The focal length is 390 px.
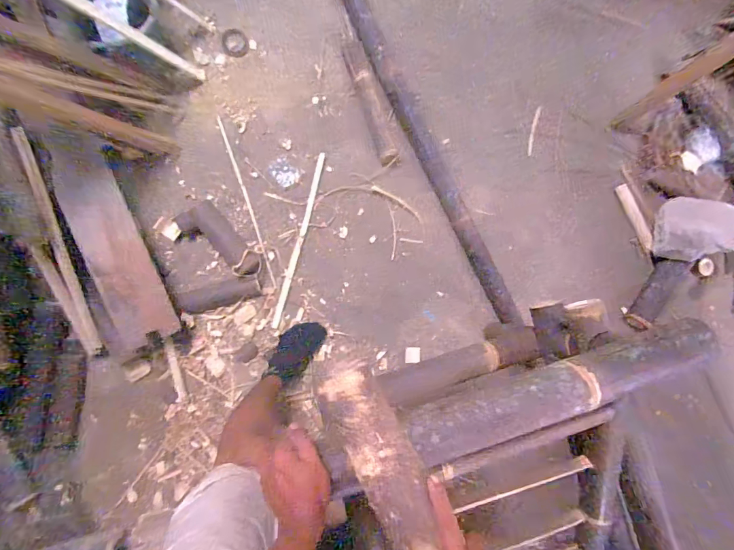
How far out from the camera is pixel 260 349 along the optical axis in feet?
3.653

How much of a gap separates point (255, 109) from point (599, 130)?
1119mm

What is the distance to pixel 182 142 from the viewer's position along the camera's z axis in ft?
3.695

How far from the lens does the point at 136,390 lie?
3.440 feet

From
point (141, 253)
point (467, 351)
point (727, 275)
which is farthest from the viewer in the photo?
point (727, 275)

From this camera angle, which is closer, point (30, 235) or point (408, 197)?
point (30, 235)

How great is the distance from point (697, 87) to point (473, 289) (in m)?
0.942

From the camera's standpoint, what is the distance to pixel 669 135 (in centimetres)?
126.7

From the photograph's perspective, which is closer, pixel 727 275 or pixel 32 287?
pixel 32 287

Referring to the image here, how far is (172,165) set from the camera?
43.39 inches

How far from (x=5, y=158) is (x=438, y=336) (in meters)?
1.181

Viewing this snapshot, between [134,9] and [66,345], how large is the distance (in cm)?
89.3

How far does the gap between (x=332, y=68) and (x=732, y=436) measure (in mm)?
1871

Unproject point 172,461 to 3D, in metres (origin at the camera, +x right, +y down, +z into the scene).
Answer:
(-0.523, 0.503, 1.041)

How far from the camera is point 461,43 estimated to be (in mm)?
1217

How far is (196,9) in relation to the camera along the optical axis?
43.62 inches

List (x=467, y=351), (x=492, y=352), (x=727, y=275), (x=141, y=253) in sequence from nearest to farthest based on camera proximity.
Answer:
1. (x=492, y=352)
2. (x=141, y=253)
3. (x=467, y=351)
4. (x=727, y=275)

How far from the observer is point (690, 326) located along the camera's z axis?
4.452ft

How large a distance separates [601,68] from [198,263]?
1.462m

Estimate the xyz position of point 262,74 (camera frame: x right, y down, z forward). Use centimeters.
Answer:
(-31.4, -60.5, 116.4)

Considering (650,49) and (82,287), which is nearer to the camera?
(82,287)

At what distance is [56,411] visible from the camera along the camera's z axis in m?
1.040

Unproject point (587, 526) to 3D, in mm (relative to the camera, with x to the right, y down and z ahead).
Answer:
(476, 544, 835)
